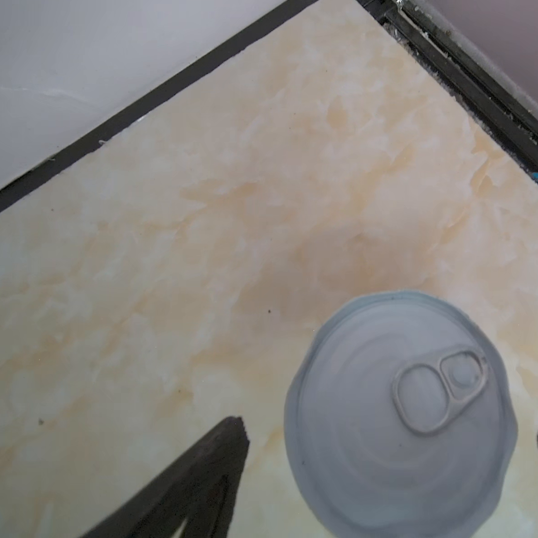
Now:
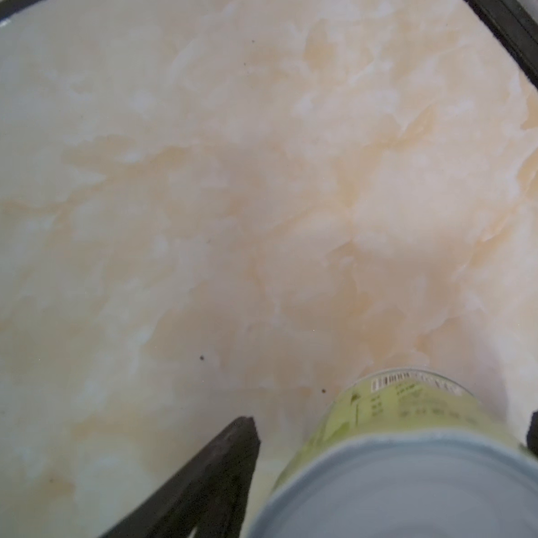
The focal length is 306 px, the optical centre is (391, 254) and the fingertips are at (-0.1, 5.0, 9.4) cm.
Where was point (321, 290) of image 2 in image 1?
[343, 265]
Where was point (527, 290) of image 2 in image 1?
[480, 256]
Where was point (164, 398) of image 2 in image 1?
[246, 337]
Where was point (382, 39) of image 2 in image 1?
[377, 104]
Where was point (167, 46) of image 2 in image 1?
[241, 121]
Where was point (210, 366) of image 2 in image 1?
[274, 316]
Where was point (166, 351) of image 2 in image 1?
[246, 308]
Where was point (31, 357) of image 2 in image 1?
[165, 316]
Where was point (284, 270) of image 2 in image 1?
[319, 254]
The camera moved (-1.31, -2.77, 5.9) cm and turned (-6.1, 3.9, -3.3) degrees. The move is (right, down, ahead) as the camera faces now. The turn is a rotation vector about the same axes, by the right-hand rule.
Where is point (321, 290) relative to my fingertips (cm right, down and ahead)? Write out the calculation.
Same point in image 1: (343, 265)
Lens distortion: small
With the camera's turn undone = (343, 265) rotated by (6.1, -3.9, 3.3) degrees = (322, 229)
Parallax in y = 229 - 290 = -61 px
Pixels from centre = 229 - 254 = -25 px
Depth = (focal length * move down - pixels from centre * move ahead) / parallax = (306 * (-2.77) - (-25) * 5.9) / (-61) = (-847.62 - (-147.5)) / (-61) = -700.12 / (-61) = 11.5 cm
Right of the camera = (x - centre x) * depth / focal length = (321 - 391) * 11.5 / 306 = -2.6 cm
Down from the camera = (y - centre y) * depth / focal length = (290 - 254) * 11.5 / 306 = 1.4 cm
From the fingertips = (right, down, depth) - fingertips = (-2.6, 1.4, 11.5) - (-0.1, 5.0, 9.4) = (-2.5, -3.6, 2.1) cm
Would the fingertips close on that exact spot? no
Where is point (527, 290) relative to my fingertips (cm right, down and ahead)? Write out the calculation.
Same point in image 1: (480, 256)
Lens distortion: small
With the camera's turn undone = (480, 256) rotated by (6.1, -3.9, 3.3) degrees = (459, 228)
Parallax in x = 459 - 527 = -68 px
Pixels from centre = 459 - 391 = 68 px
Depth = (focal length * move right - pixels from centre * move ahead) / parallax = (306 * (-1.31) - 68 * 5.9) / (-68) = (-400.86 - 401.2) / (-68) = -802.06 / (-68) = 11.8 cm
Right of the camera = (x - centre x) * depth / focal length = (527 - 391) * 11.8 / 306 = 5.2 cm
Down from the camera = (y - centre y) * depth / focal length = (290 - 254) * 11.8 / 306 = 1.4 cm
From the fingertips = (right, down, depth) - fingertips = (5.2, 1.4, 11.8) - (-0.1, 5.0, 9.4) = (5.3, -3.6, 2.4) cm
Would the fingertips close on that exact spot? no
